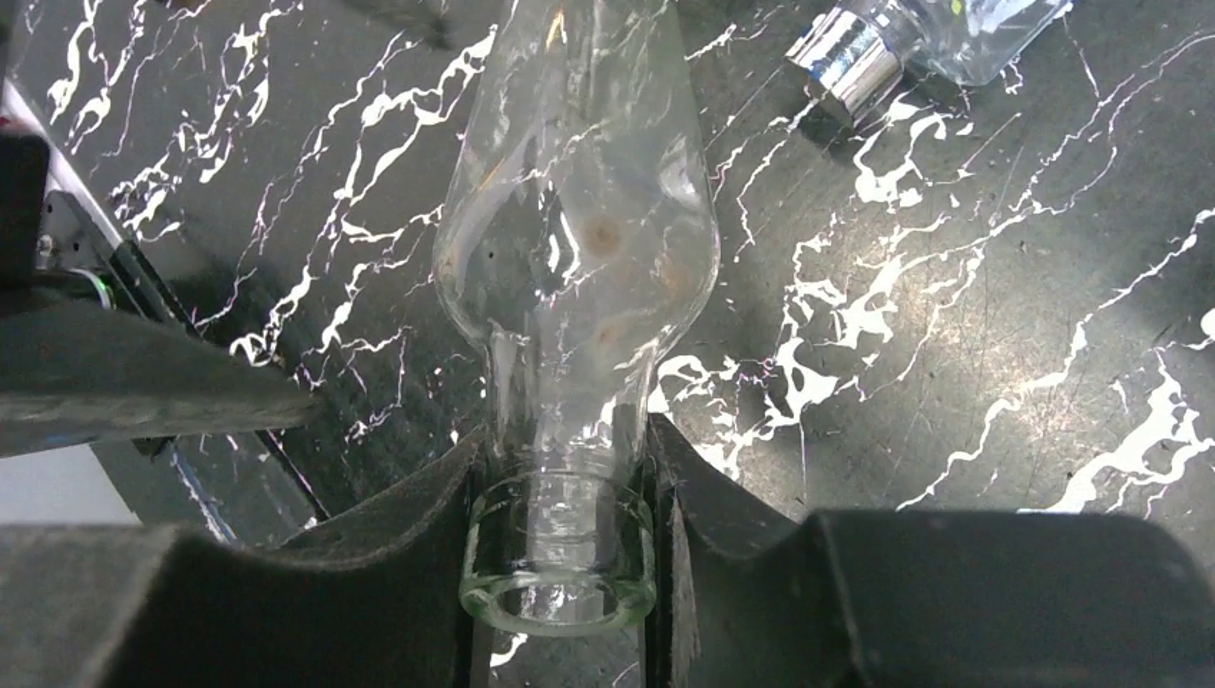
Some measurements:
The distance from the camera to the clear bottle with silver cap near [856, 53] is 19 cm.
